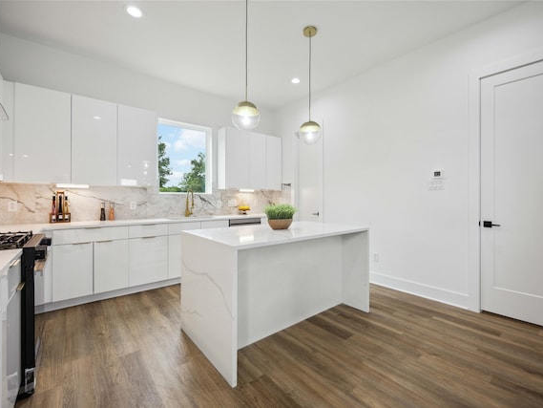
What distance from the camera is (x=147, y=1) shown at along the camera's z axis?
95.7 inches

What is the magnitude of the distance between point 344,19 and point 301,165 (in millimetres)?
2468

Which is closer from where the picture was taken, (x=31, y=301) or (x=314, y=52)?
(x=31, y=301)

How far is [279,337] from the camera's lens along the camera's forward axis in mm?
2224

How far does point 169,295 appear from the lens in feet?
10.7

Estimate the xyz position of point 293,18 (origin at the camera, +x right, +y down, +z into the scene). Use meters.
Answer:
(0.23, -1.87, 2.61)

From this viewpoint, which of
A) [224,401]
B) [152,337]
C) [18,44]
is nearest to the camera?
[224,401]

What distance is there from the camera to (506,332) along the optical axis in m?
2.18

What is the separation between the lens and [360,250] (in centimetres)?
272

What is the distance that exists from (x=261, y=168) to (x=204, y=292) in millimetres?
3170

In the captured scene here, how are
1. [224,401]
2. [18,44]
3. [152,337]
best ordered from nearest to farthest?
[224,401]
[152,337]
[18,44]

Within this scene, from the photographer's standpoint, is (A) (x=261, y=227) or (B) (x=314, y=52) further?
(B) (x=314, y=52)

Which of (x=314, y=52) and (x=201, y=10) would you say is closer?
(x=201, y=10)

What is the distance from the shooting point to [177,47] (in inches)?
123

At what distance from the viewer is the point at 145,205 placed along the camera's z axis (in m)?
3.87

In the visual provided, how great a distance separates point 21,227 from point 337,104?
4.18 m

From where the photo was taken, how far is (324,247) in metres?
2.71

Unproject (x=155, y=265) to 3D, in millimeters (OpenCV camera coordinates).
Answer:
(-1478, 783, 3401)

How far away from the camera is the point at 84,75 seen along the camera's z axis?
3.41 m

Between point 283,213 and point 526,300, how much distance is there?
2426 mm

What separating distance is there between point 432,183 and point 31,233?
3944mm

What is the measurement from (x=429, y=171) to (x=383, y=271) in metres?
1.44

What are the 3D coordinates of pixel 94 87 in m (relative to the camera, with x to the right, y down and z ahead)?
(-2.28, -1.51, 3.49)
